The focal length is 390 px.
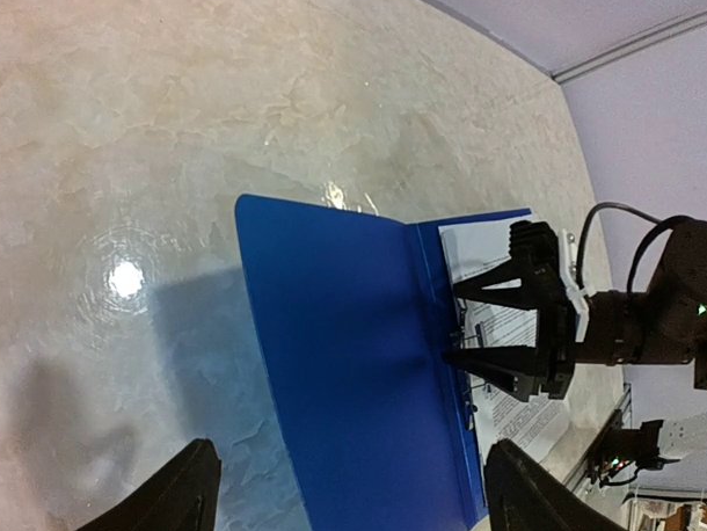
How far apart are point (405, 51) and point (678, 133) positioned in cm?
64.3

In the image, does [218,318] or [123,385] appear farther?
[218,318]

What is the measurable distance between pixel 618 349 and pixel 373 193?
0.753 feet

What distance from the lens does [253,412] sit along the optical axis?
23.1cm

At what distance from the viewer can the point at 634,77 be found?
64.4 centimetres

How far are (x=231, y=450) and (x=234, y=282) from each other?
10.6 cm

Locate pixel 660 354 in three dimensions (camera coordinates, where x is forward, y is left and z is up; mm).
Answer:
(225, -224, -66)

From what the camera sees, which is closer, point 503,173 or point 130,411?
point 130,411

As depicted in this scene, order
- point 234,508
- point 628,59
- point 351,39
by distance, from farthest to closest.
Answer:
1. point 628,59
2. point 351,39
3. point 234,508

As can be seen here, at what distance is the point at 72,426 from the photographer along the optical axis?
16.4 cm

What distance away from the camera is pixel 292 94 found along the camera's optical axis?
0.291 meters

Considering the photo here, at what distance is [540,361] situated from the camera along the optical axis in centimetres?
24.6

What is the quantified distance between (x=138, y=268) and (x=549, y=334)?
26.8 cm

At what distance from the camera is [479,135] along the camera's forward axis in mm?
454

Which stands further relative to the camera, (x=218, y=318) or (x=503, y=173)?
(x=503, y=173)

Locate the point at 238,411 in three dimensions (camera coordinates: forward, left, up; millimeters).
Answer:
(226, 71, -90)

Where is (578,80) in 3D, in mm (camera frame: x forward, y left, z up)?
(749, -527, 428)

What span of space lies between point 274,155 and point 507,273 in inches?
7.79

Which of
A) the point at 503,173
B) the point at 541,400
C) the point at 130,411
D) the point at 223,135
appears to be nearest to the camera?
the point at 130,411

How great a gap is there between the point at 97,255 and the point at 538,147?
610 millimetres

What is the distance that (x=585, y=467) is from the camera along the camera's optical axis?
53.1 centimetres

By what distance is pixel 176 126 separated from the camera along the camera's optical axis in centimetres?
22.9

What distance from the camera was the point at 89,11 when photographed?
0.635 ft
